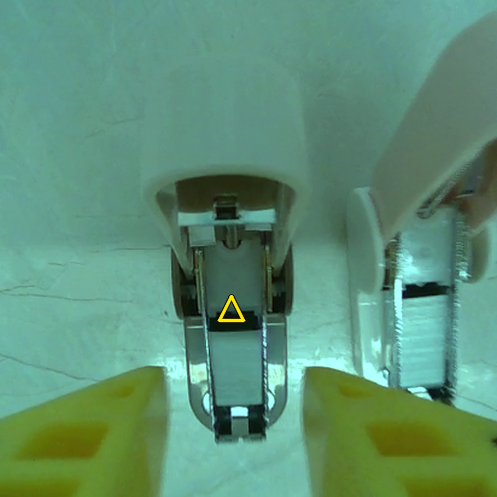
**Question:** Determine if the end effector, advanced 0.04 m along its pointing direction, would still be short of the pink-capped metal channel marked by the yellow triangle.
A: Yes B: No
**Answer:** B: No

